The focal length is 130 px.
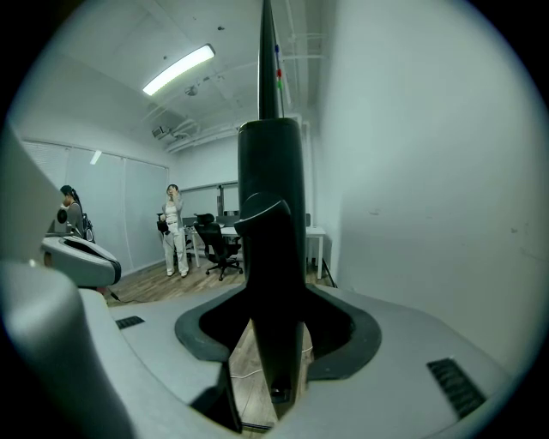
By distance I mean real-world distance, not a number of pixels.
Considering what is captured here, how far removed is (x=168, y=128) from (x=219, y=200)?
2459 mm

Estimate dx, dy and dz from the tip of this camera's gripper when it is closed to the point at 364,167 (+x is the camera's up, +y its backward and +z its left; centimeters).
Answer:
(42.8, -70.1, -65.6)

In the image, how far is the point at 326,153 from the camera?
6.349 ft

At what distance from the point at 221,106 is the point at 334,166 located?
9.489ft

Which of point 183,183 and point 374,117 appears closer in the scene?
point 374,117

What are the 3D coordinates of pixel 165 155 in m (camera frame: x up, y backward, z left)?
(1.712, -2.682, 2.971)

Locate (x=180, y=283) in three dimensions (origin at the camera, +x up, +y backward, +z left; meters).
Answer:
(-1.060, -1.710, 1.554)

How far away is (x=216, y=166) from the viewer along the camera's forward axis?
9.308 feet

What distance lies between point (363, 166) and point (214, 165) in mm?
3086

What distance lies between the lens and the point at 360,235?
36.59 inches

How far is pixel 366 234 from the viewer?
2.710 ft

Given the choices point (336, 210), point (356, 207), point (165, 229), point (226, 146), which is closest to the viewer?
point (356, 207)

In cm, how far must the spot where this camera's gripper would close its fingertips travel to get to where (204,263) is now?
304.2

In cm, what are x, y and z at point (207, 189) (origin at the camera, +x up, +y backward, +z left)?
(74.8, -300.5, 172.6)

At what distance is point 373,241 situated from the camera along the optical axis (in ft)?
2.397

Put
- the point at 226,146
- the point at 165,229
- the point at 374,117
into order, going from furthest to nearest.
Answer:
1. the point at 226,146
2. the point at 165,229
3. the point at 374,117

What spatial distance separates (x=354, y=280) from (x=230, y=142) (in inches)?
135.39

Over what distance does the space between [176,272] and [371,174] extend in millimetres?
3201

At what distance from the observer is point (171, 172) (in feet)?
9.526

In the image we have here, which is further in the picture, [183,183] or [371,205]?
[183,183]

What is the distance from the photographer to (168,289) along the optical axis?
1497 millimetres

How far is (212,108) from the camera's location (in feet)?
7.631

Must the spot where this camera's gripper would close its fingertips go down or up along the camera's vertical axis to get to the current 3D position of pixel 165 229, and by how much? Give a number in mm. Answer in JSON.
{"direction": "down", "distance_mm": 167}

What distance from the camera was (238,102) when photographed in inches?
89.67

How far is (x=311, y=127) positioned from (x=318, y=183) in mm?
1270

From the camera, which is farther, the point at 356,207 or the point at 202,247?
the point at 202,247

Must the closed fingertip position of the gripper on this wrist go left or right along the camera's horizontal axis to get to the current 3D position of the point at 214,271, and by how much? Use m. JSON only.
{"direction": "left", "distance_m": 1.156}
